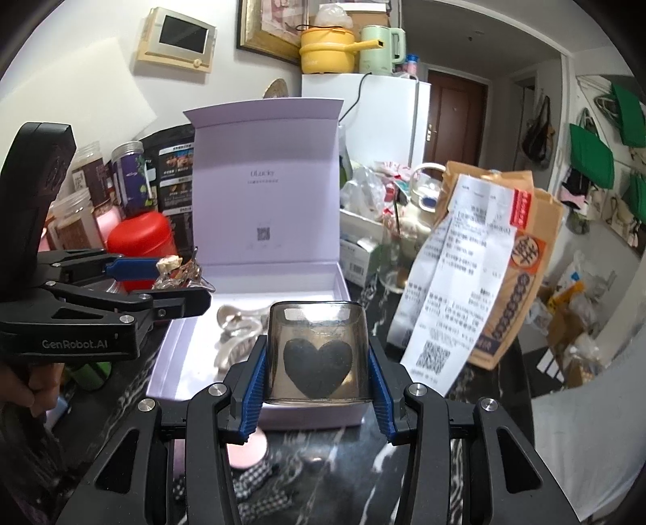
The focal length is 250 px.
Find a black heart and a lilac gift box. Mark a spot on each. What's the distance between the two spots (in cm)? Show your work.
Black heart: pixel (317, 372), depth ≈ 9.4 cm
Lilac gift box: pixel (265, 159), depth ≈ 32.6 cm
Gap in the image plane ≈ 22.0 cm
Depth gap = 32.6 - 9.4 = 23.2 cm
Straight-line distance = sqrt(gap in the image plane^2 + depth gap^2) = sqrt(22.0^2 + 23.2^2) = 32.0 cm
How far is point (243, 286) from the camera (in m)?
0.38
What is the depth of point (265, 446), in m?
0.19
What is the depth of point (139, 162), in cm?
27.5
